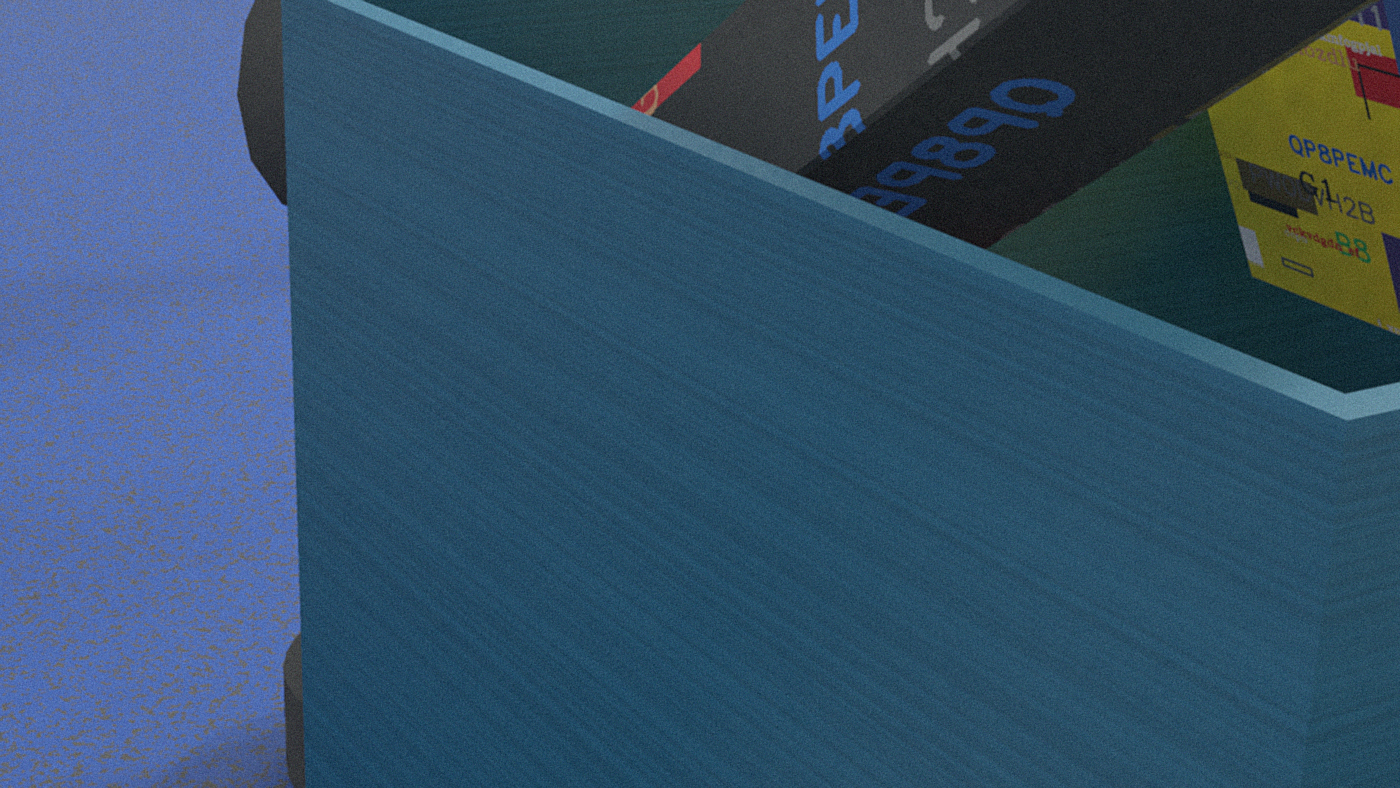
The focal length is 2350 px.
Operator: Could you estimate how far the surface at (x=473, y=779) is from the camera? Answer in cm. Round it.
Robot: I'd estimate 41 centimeters.
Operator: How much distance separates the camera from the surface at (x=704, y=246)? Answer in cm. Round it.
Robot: Maybe 31 centimeters.
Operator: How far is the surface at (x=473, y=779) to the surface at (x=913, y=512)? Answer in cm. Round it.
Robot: It comes to 15 centimeters.
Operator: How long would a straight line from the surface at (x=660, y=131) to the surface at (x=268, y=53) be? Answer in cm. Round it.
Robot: Somewhere around 23 centimeters.
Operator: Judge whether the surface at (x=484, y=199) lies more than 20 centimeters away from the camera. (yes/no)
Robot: Yes.
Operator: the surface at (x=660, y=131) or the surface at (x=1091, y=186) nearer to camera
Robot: I'd say the surface at (x=660, y=131).
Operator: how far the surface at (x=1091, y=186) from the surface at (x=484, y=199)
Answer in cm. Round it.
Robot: Estimated: 21 centimeters.
